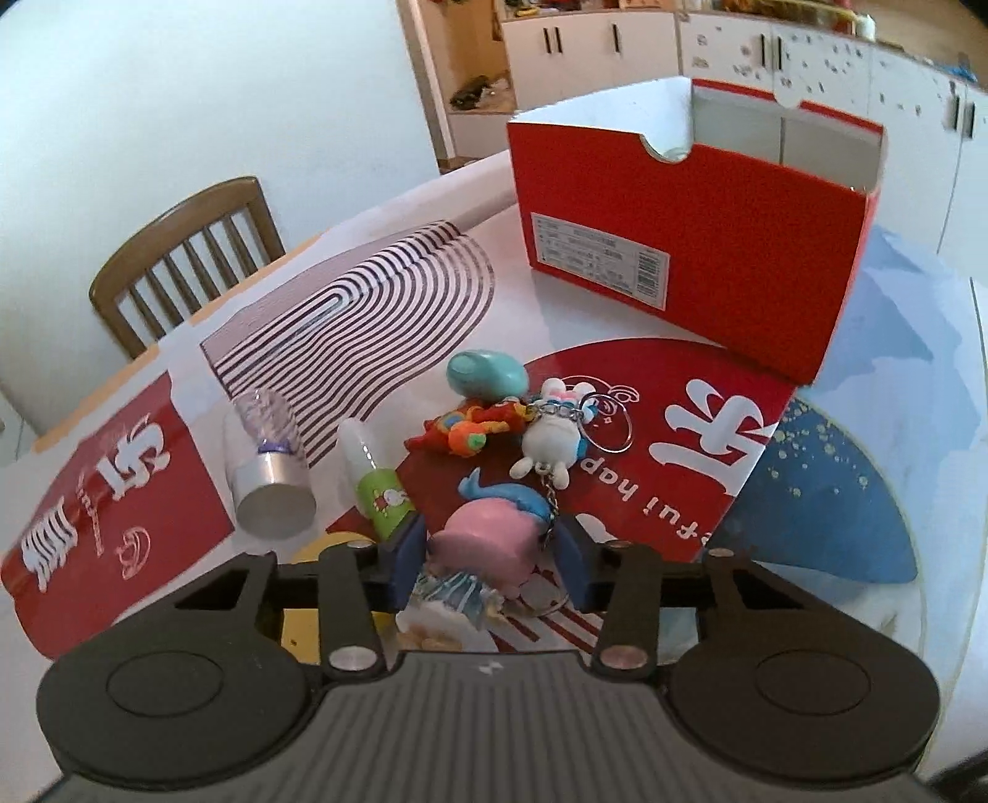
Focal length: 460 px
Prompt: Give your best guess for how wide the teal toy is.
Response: 2.4 centimetres

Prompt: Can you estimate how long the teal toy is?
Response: 3.9 centimetres

